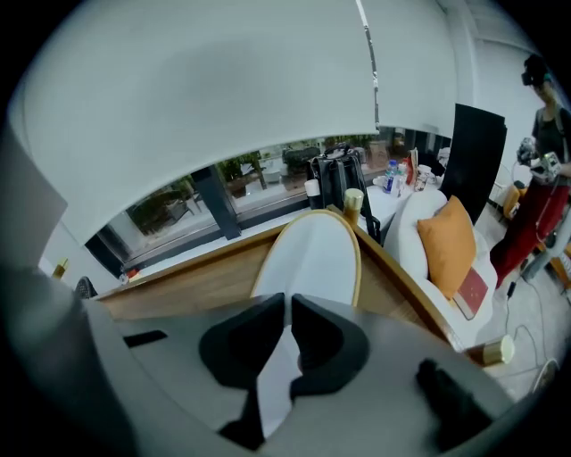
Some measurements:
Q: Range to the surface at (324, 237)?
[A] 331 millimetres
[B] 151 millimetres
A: B
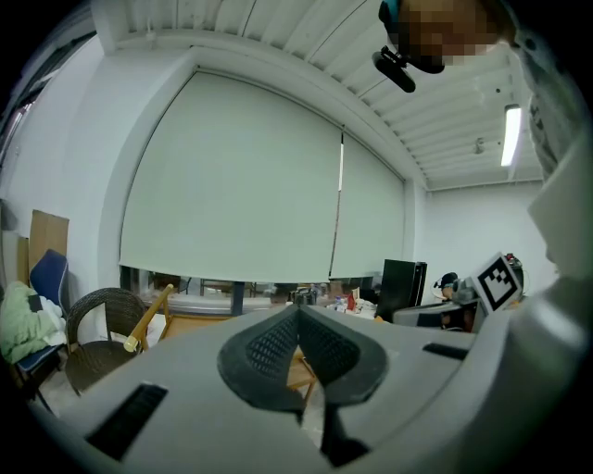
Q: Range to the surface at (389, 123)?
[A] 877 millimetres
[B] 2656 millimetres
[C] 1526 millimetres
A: C
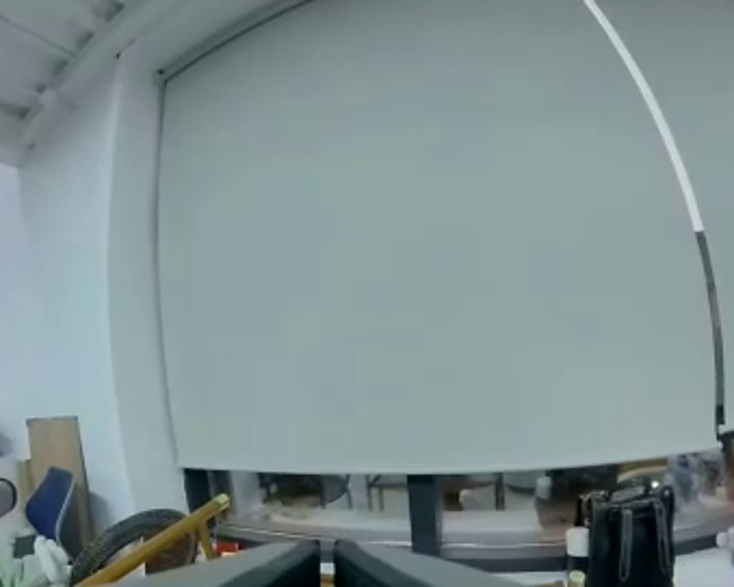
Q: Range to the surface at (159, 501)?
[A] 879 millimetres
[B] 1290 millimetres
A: A
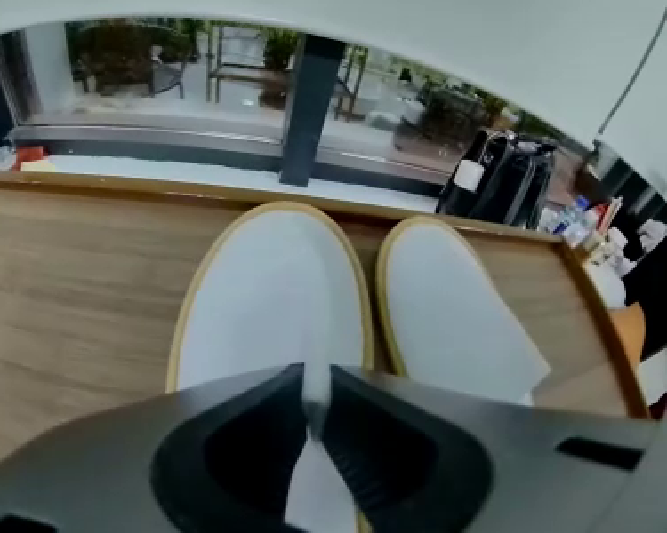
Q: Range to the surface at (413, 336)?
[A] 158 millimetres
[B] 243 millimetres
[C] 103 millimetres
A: A
